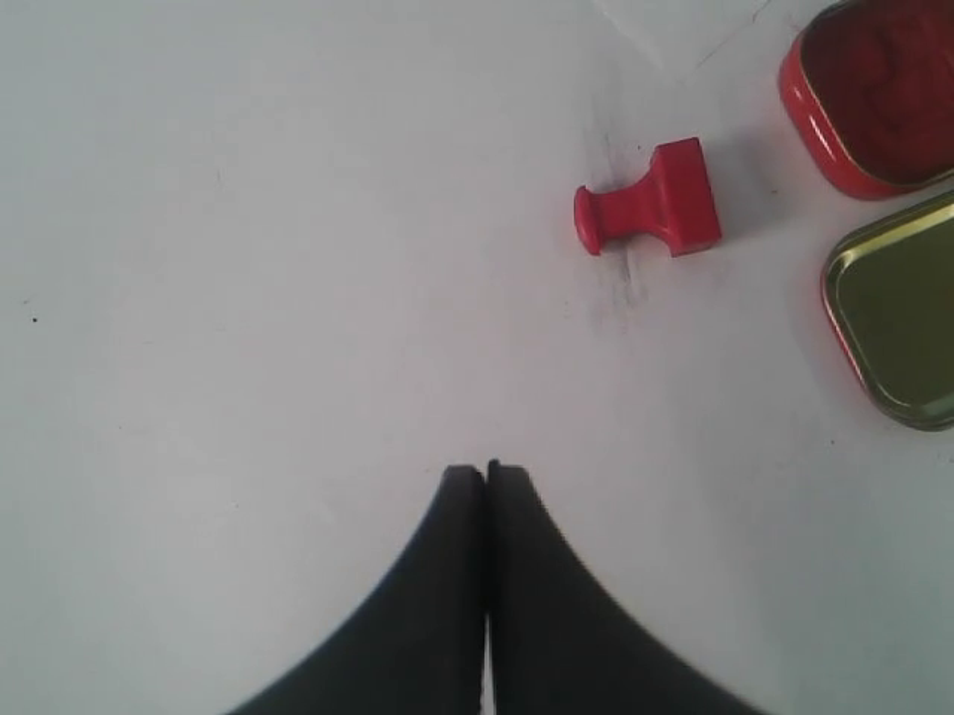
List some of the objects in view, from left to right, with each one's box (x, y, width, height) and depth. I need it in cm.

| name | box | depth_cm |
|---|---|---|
| red metal tin | [780, 0, 174, 200] | 30.9 |
| gold tin lid | [823, 192, 131, 238] | 30.4 |

